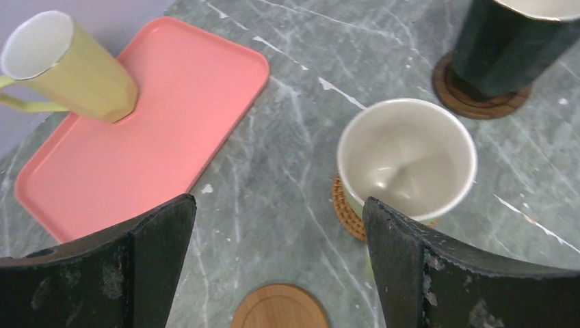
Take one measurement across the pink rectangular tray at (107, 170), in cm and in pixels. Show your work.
Physical size ≈ 31.1 cm
Edge pixels: (55, 238), (225, 39)
Apparent size = sqrt((225 - 55)^2 + (238 - 39)^2) = 262 px
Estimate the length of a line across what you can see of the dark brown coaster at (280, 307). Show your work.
Physical size ≈ 7.5 cm
Edge pixels: (239, 305), (320, 305)
Apparent size = 320 - 239 = 81 px
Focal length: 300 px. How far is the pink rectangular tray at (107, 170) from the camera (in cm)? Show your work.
Distance = focal length * physical size / apparent size = 300 * 31.1 / 262 = 35.6 cm
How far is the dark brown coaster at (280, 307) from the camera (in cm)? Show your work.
Distance = focal length * physical size / apparent size = 300 * 7.5 / 81 = 27.8 cm
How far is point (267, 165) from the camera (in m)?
0.32
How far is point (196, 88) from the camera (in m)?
0.37
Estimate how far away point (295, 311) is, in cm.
25.8
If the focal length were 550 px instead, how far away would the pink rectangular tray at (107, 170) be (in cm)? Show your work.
Distance = focal length * physical size / apparent size = 550 * 31.1 / 262 = 65.3 cm
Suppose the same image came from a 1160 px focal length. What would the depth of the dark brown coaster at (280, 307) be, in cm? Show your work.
Distance = focal length * physical size / apparent size = 1160 * 7.5 / 81 = 107.4 cm
